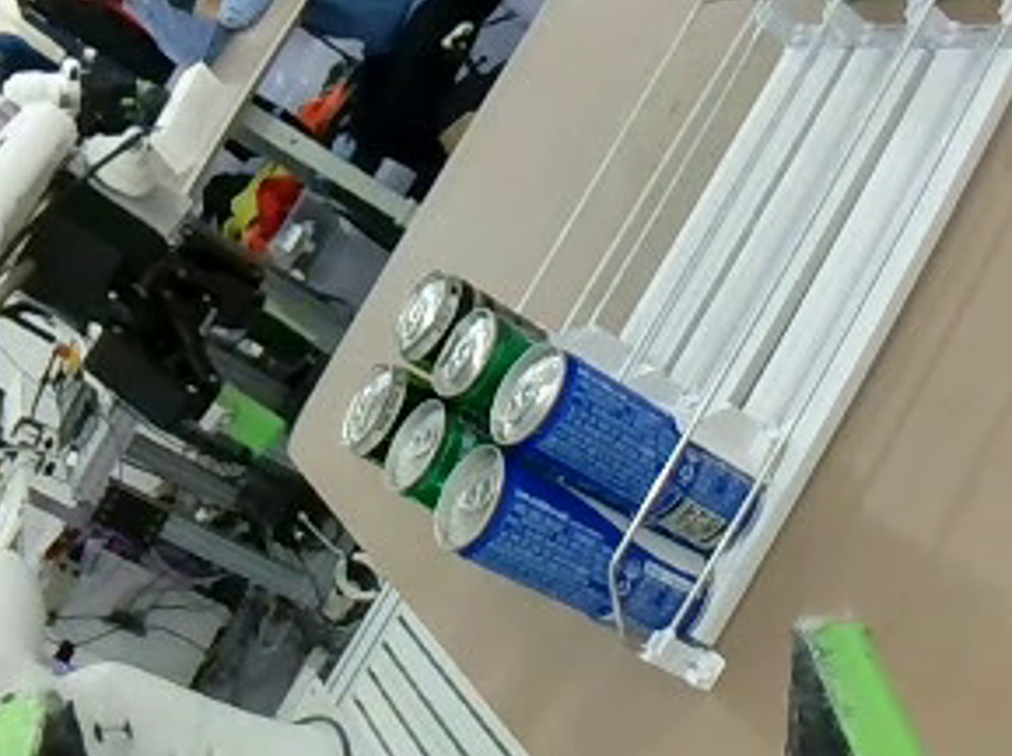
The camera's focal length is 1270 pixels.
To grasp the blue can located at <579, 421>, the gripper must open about 5.2 centimeters.
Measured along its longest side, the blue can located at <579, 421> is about 13.8 centimeters.
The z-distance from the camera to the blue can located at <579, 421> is 56.3 centimeters.
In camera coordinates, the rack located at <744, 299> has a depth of 72.1 centimeters.
